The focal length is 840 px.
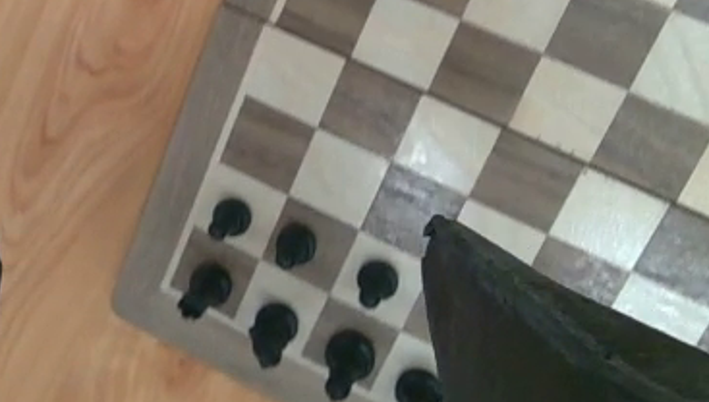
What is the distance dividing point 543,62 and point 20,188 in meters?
0.24

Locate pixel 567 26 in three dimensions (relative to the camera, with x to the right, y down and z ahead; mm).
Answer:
(72, -61, 300)

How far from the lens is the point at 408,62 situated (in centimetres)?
31.1

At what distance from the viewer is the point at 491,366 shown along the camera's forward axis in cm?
11.8

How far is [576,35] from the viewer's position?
300 mm

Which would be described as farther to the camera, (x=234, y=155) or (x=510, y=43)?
(x=234, y=155)

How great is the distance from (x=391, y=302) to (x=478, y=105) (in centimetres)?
8.3

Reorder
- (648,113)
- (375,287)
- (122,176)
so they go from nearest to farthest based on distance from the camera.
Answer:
(648,113) < (375,287) < (122,176)

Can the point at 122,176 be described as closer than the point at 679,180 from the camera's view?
No

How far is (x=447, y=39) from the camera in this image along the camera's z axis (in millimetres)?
307

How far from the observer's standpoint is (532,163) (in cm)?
31.3

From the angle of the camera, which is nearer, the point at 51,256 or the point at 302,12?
the point at 302,12

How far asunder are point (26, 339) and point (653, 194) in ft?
0.94

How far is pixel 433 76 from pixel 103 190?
0.16 m

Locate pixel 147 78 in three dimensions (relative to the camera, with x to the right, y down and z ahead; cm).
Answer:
(-9.0, -5.3, 35.5)

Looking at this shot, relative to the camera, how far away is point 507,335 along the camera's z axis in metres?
0.11

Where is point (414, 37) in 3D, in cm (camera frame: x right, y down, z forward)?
(2.1, -6.0, 30.8)

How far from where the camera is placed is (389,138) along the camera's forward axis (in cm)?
31.9

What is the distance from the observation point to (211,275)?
33.9 centimetres

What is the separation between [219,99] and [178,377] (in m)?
0.14

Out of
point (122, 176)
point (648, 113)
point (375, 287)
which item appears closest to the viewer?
point (648, 113)

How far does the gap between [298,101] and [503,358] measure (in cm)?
21.8

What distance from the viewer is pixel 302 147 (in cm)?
32.5
